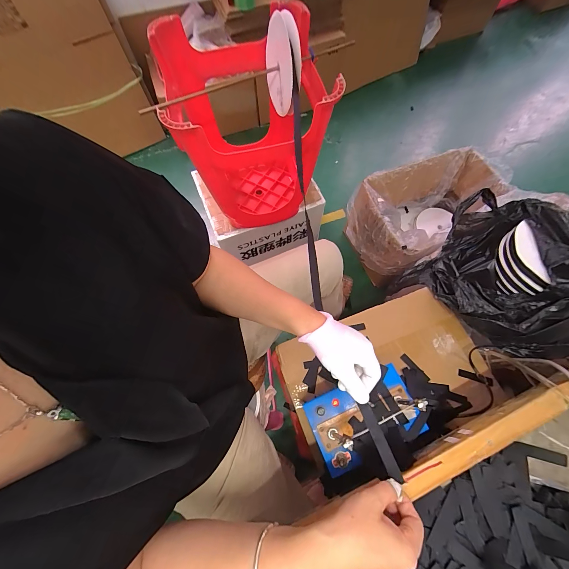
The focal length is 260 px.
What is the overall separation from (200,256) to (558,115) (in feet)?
7.65

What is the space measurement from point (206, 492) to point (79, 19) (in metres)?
1.70

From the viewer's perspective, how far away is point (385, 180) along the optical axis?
3.251ft

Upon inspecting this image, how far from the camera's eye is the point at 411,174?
1006 millimetres

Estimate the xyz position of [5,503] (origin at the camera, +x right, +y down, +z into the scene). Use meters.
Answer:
(-0.153, 0.120, 0.145)

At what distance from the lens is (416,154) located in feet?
4.76

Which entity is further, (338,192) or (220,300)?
(338,192)

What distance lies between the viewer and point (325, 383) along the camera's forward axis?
57.1 cm

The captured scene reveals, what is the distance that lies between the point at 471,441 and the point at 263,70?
0.88 meters

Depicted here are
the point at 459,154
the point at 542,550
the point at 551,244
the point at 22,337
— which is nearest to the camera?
the point at 22,337

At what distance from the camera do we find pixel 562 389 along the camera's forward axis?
370 millimetres

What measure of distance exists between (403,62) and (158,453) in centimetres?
241.0

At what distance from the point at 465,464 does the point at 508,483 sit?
0.06 meters

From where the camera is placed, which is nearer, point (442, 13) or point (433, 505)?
point (433, 505)

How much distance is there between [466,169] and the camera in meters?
1.05

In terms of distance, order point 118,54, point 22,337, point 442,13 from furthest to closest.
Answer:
point 442,13 → point 118,54 → point 22,337

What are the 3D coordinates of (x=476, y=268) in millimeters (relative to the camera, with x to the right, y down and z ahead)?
(472, -39, 654)

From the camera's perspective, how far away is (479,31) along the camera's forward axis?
1681 mm

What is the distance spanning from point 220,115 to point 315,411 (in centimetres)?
160.4

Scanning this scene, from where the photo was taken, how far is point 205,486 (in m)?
0.41

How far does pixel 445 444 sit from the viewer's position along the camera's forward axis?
0.36m

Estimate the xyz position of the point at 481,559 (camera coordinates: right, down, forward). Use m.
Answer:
(0.228, 0.319, 0.307)

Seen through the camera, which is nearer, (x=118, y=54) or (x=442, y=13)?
(x=118, y=54)
